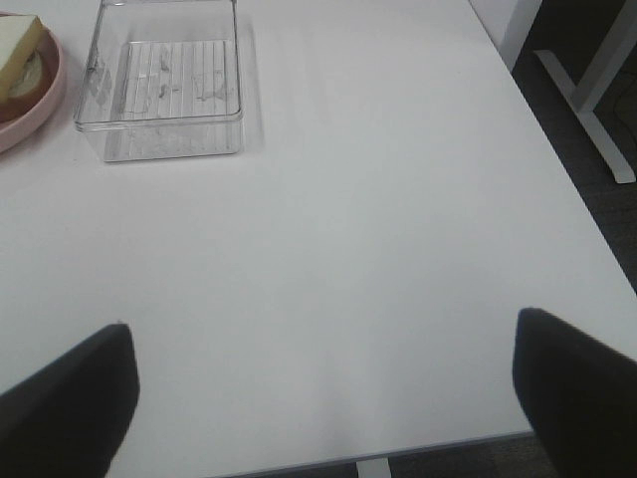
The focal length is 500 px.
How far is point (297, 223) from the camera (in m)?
0.405
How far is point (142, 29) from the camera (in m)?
0.527
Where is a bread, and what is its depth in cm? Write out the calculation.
Pixel: (32, 85)
Opposite edges: (13, 83), (39, 100)
Span in the image = √((39 - 13)² + (100 - 83)²) = 31 px
Actual span ≈ 2.7 cm
Depth = focal length × actual span / span in the image = 500 × 2.7 / 31 = 43.5 cm
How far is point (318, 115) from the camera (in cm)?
47.8
